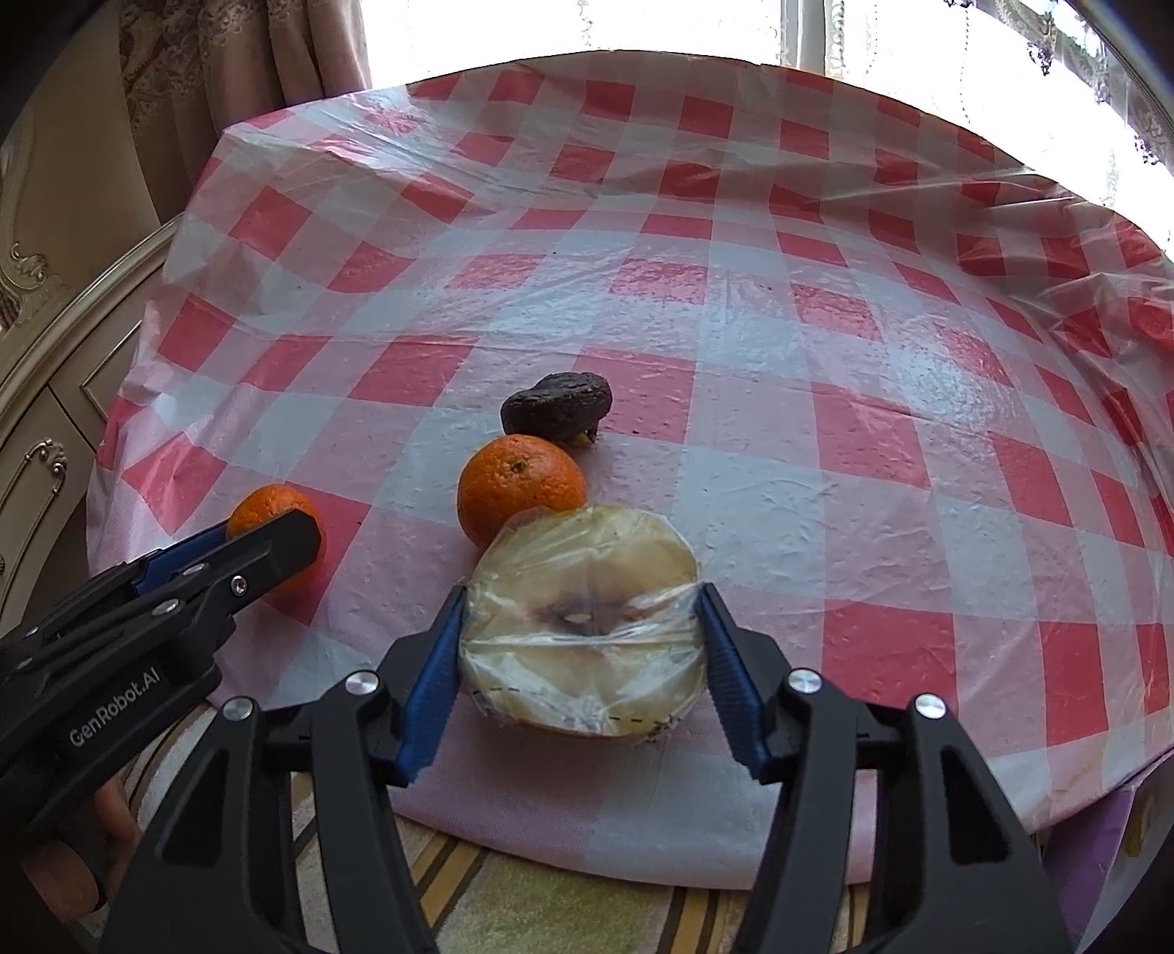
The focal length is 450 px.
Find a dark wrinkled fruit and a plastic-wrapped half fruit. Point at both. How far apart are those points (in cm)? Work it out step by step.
Dark wrinkled fruit: pixel (564, 409), depth ≈ 15.5 cm
Plastic-wrapped half fruit: pixel (580, 634), depth ≈ 10.1 cm
Difference in the image plane ≈ 6.1 cm
Depth difference = 15.5 − 10.1 = 5.4 cm
Straight-line distance = √(difference in the image plane² + depth difference²) = √(6.1² + 5.4²) = 8.1 cm
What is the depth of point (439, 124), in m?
0.38
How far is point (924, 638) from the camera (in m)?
0.12
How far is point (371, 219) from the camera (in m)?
0.31
